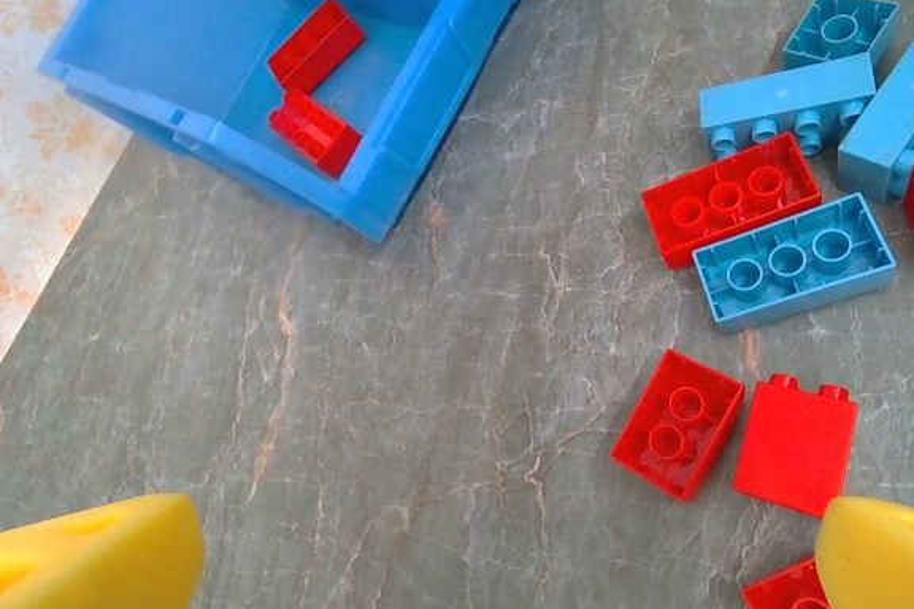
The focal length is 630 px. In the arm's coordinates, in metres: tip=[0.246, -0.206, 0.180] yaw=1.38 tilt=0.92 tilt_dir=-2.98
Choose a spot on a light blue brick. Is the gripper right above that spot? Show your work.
Light blue brick: at (822, 256)
Going straight down, the gripper lands at: (699, 537)
Error right in the picture ≈ 0.060 m
Error up in the picture ≈ 0.100 m
Picture right, in the arm's axes = (cos(yaw), sin(yaw)) = (cos(1.38), sin(1.38)) = (0.190, 0.982)
Picture up, in the arm's axes = (-sin(yaw), cos(yaw)) = (-0.982, 0.190)
Move = error right × picture right + error up × picture up = 0.060 × (0.190, 0.982) + 0.100 × (-0.982, 0.190) = (-0.087, 0.078) m
Goal = tip + move = (0.246, -0.206) + (-0.087, 0.078) = (0.159, -0.128) m
Distance to move = √((-0.087)² + 0.078²) = 0.117 m
Lined up (within 0.02 m)? 0.117 ≥ 0.02, so no
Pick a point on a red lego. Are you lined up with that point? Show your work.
Red lego: at (675, 435)
Going straight down, the gripper lands at: (699, 537)
Error right in the picture ≈ -0.002 m
Error up in the picture ≈ 0.035 m
Picture right, in the arm's axes = (cos(yaw), sin(yaw)) = (cos(1.38), sin(1.38)) = (0.190, 0.982)
Picture up, in the arm's axes = (-sin(yaw), cos(yaw)) = (-0.982, 0.190)
Move = error right × picture right + error up × picture up = -0.002 × (0.190, 0.982) + 0.035 × (-0.982, 0.190) = (-0.035, 0.005) m
Goal = tip + move = (0.246, -0.206) + (-0.035, 0.005) = (0.211, -0.201) m
Distance to move = √((-0.035)² + 0.005²) = 0.035 m
Lined up (within 0.02 m)? 0.035 ≥ 0.02, so no
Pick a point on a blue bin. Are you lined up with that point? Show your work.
Blue bin: at (175, 30)
Going straight down, the gripper lands at: (699, 537)
Error right in the picture ≈ -0.293 m
Error up in the picture ≈ 0.321 m
Picture right, in the arm's axes = (cos(yaw), sin(yaw)) = (cos(1.38), sin(1.38)) = (0.190, 0.982)
Picture up, in the arm's axes = (-sin(yaw), cos(yaw)) = (-0.982, 0.190)
Move = error right × picture right + error up × picture up = -0.293 × (0.190, 0.982) + 0.321 × (-0.982, 0.190) = (-0.371, -0.227) m
Goal = tip + move = (0.246, -0.206) + (-0.371, -0.227) = (-0.125, -0.433) m
Distance to move = √((-0.371)² + (-0.227)²) = 0.435 m
Lined up (within 0.02 m)? 0.435 ≥ 0.02, so no
